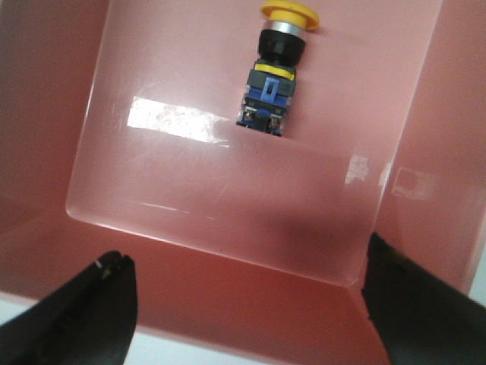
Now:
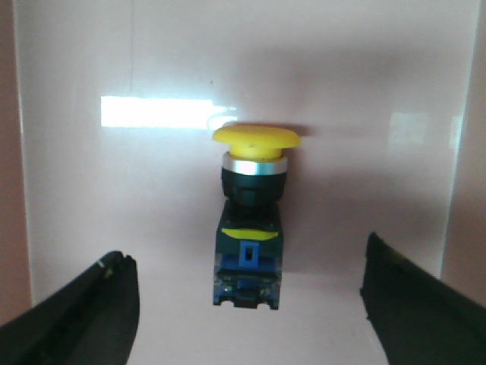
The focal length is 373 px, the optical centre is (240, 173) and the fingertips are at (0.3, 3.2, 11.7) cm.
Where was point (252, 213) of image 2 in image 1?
[279, 60]
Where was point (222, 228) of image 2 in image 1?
[256, 65]
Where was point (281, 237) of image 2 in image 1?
[294, 83]
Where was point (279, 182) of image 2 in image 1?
[300, 47]
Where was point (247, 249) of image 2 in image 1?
[269, 85]
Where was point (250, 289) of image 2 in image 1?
[264, 120]
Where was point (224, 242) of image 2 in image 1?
[254, 77]
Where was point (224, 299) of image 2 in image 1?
[243, 125]
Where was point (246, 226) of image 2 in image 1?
[273, 65]
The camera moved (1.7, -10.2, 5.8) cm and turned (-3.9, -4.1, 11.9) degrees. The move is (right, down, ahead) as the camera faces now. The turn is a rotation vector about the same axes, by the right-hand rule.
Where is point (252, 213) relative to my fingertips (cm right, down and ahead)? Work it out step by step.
Match in image 1: (279, 60)
Lens distortion: small
Corrected for the turn = (279, 60) rotated by (3.9, 4.1, -11.9) degrees = (280, 22)
Shift in y = 22 - 213 = -191 px
Pixels from centre = 22 - 173 = -151 px
Depth = (focal length * move down - pixels from centre * move ahead) / shift = (373 * (-10.2) - (-151) * 5.8) / (-191) = (-3804.6 - (-875.8)) / (-191) = -2928.8 / (-191) = 15.3 cm
Right of the camera = (x - centre x) * depth / focal length = (252 - 240) * 15.3 / 373 = 0.5 cm
Down from the camera = (y - centre y) * depth / focal length = (213 - 173) * 15.3 / 373 = 1.6 cm
From the fingertips = (right, down, depth) - fingertips = (0.5, 1.6, 15.3) - (0.3, 3.2, 11.7) = (0.2, -1.6, 3.6) cm
Would the fingertips close on that exact spot? no
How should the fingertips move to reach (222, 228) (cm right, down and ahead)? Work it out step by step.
Match in image 1: (256, 65)
Lens distortion: small
Corrected for the turn = (256, 65) rotated by (3.9, 4.1, -11.9) degrees = (257, 33)
Shift in y = 33 - 228 = -195 px
Pixels from centre = 33 - 173 = -140 px
Depth = (focal length * move down - pixels from centre * move ahead) / shift = (373 * (-10.2) - (-140) * 5.8) / (-195) = (-3804.6 - (-812)) / (-195) = -2992.6 / (-195) = 15.3 cm
Right of the camera = (x - centre x) * depth / focal length = (222 - 240) * 15.3 / 373 = -0.7 cm
Down from the camera = (y - centre y) * depth / focal length = (228 - 173) * 15.3 / 373 = 2.3 cm
From the fingertips = (right, down, depth) - fingertips = (-0.7, 2.3, 15.3) - (0.3, 3.2, 11.7) = (-1.0, -0.9, 3.6) cm
Would the fingertips close on that exact spot? no
